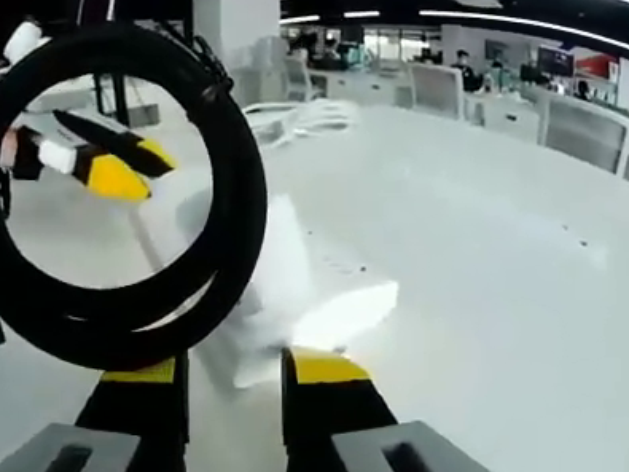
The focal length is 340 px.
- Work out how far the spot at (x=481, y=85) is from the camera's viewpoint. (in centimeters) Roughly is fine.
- ~257 cm
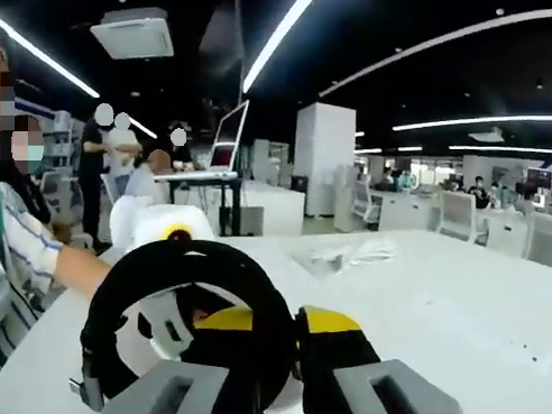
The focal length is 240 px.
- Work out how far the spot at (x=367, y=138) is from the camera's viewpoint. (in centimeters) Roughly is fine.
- ~544 cm
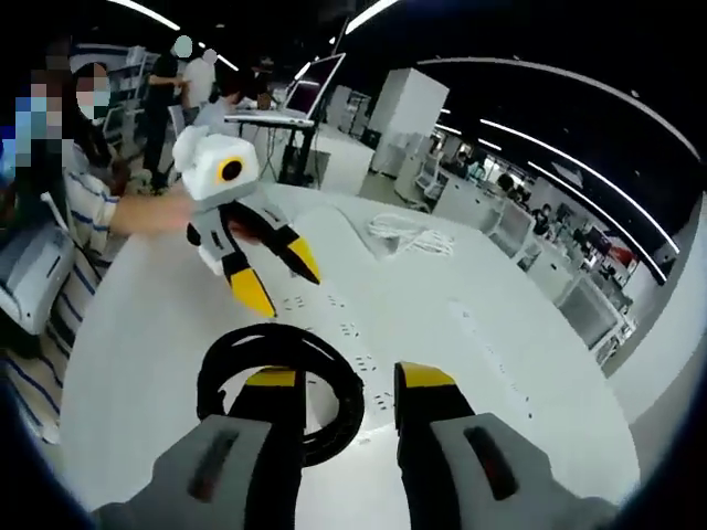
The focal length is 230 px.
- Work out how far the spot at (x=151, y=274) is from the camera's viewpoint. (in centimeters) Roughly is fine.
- ~24 cm
